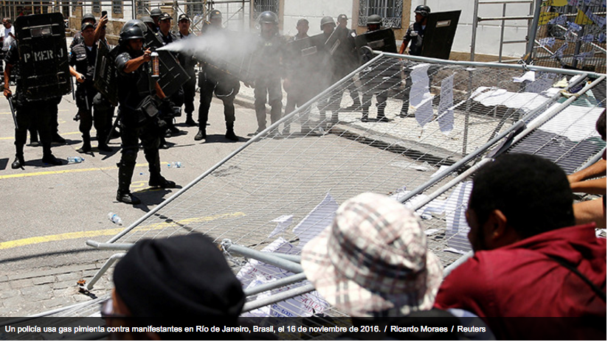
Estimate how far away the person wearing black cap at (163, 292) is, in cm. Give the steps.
Endpoints: (101, 305), (243, 305)
True size: about 29.7 cm
Size in the image = 243 - 101 = 142 px
Focal length: about 580 px
Distance from the camera = focal length * true size / size in the image = 580 * 29.7 / 142 = 121.3 cm
